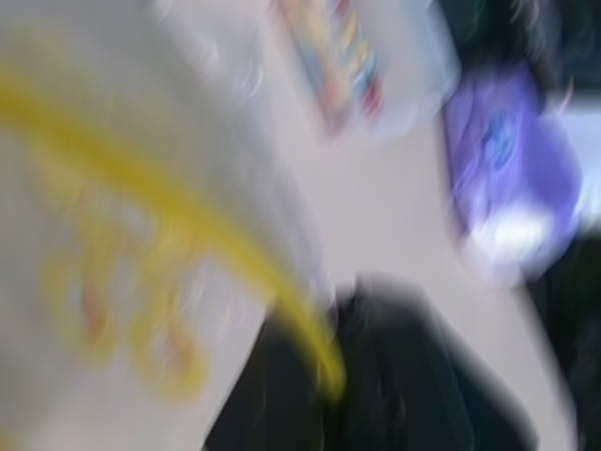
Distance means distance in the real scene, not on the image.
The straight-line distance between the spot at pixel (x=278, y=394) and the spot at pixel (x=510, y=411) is 2.3 centimetres.
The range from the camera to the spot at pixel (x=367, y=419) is 6.7 centimetres.
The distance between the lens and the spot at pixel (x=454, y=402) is 6.7 centimetres.
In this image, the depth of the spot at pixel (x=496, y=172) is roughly 49.8 centimetres.
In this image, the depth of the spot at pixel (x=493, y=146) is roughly 50.3 centimetres.
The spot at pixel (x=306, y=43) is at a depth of 34.3 centimetres.
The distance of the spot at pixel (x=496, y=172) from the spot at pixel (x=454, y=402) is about 45.2 centimetres.
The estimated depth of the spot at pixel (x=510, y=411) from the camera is 6.8 centimetres.
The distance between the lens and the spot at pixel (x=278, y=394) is 6.9 centimetres.
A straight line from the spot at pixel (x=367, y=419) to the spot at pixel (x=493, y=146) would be 46.3 centimetres long.
